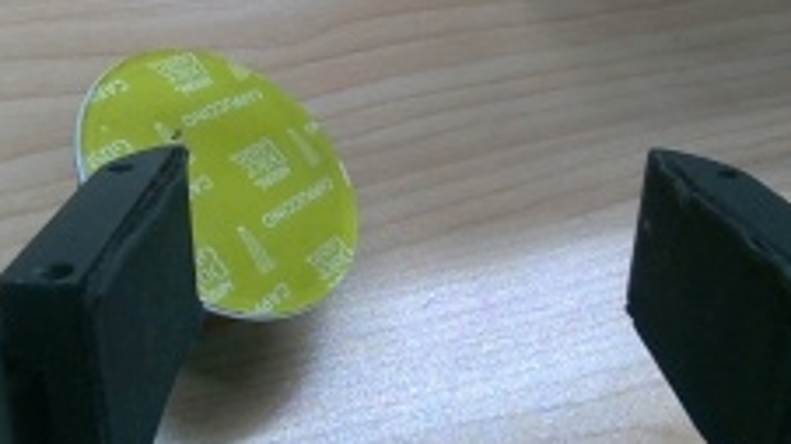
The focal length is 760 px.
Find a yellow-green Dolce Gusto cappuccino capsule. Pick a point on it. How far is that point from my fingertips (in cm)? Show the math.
Where the fingertips would meet: at (401, 180), depth ≈ 10.8 cm
Yellow-green Dolce Gusto cappuccino capsule: at (173, 99), depth ≈ 13.1 cm
Ahead = object depth - fingertip depth = 13.1 - 10.8 = 2.3 cm
Right of the fingertips ≈ -3.8 cm
Down from the fingertips ≈ -1.5 cm
Straight-line distance = √(ahead² + right² + down²) = √(2.3² + (-3.8)² + (-1.5)²) = 4.7 cm
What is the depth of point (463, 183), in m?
0.185
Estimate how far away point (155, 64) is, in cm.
13.4
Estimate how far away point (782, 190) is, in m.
0.205
